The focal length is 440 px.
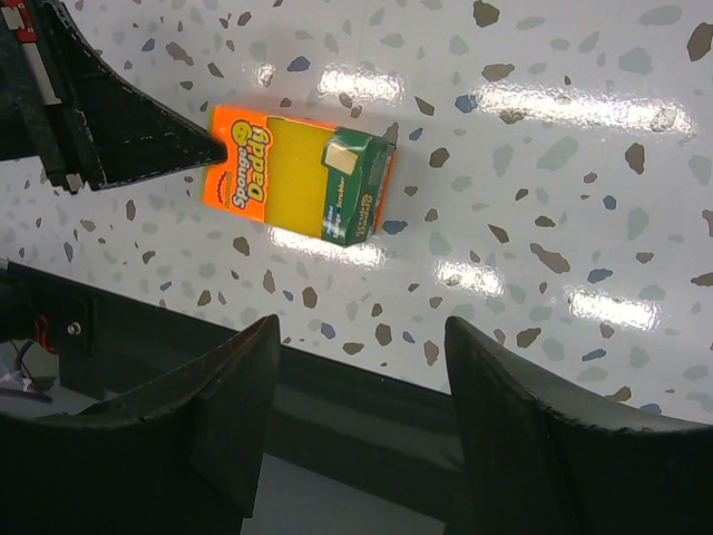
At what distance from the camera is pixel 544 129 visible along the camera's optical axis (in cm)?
29.2

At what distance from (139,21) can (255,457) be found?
1.351 feet

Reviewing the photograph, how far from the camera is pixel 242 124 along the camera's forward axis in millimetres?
293

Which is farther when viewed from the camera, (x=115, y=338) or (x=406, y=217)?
(x=115, y=338)

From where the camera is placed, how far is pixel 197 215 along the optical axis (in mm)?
398

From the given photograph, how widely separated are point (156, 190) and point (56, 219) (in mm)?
142

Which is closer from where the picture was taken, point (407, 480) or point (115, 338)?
point (407, 480)

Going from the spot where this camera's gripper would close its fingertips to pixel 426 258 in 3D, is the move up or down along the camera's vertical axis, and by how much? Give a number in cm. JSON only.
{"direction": "up", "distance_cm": 3.0}

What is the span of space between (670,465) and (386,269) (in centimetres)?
30.5

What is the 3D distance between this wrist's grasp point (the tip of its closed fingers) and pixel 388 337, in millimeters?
213

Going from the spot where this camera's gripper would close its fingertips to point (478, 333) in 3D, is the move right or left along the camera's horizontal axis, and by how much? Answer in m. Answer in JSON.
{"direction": "right", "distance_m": 0.033}

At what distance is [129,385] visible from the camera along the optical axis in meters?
0.463

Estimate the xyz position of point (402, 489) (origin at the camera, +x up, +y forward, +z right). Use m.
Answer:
(-0.186, 0.377, 0.032)

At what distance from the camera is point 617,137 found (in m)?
0.279

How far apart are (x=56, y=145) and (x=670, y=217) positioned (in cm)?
36.6

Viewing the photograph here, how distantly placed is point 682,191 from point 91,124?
1.180 ft

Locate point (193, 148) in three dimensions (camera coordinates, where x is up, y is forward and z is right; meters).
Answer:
(0.083, 0.289, -0.114)

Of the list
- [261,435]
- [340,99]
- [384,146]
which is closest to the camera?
[261,435]

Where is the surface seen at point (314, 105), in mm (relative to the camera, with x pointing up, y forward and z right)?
(132, 341, -40)

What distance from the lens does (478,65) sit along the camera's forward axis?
11.72 inches

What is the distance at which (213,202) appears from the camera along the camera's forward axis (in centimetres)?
32.4

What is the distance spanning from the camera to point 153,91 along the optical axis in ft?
1.272

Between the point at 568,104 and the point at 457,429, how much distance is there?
253 mm

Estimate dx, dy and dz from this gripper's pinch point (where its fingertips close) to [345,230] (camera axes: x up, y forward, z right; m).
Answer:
(0.046, 0.131, -0.011)

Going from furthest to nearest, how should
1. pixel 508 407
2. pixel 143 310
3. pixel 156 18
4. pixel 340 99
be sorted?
pixel 143 310 → pixel 156 18 → pixel 340 99 → pixel 508 407

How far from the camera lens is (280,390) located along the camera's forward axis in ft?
1.318

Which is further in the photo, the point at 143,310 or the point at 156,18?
the point at 143,310
